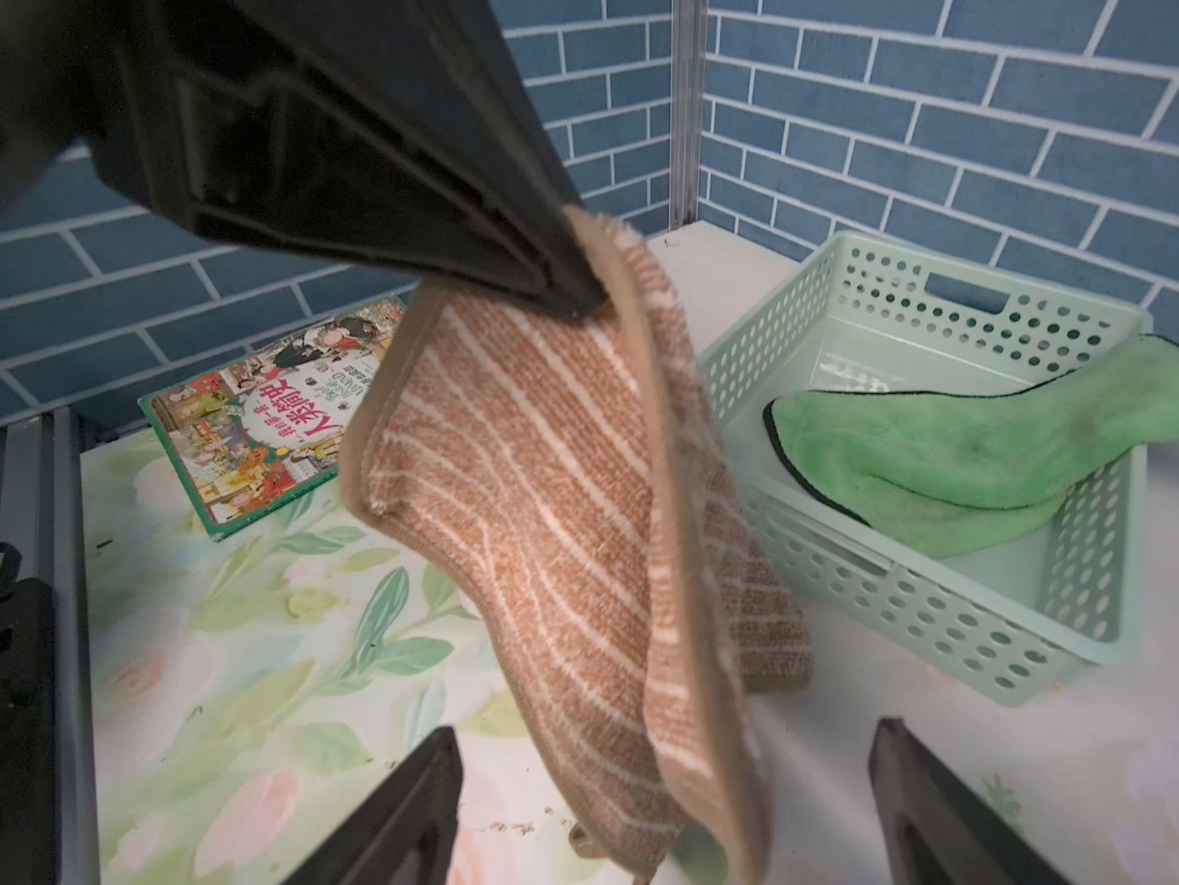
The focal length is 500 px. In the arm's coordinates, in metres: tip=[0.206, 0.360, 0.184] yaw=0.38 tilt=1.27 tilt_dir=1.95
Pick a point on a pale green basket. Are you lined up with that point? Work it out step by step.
Pale green basket: at (1021, 613)
Where the gripper would land if lowered straight down: below the picture
Offset right in the picture: about 0.165 m
Offset up in the picture: about 0.083 m
Picture right, in the arm's axes = (cos(yaw), sin(yaw)) = (cos(0.38), sin(0.38)) = (0.929, 0.371)
Picture up, in the arm's axes = (-sin(yaw), cos(yaw)) = (-0.371, 0.929)
Move = offset right * picture right + offset up * picture up = 0.165 * (0.929, 0.371) + 0.083 * (-0.371, 0.929) = (0.122, 0.138) m
Target = tip + move = (0.206, 0.360) + (0.122, 0.138) = (0.328, 0.498) m
Length of the move = sqrt(0.122^2 + 0.138^2) = 0.184 m
Lined up (within 0.02 m)? 0.184 >= 0.02, so no
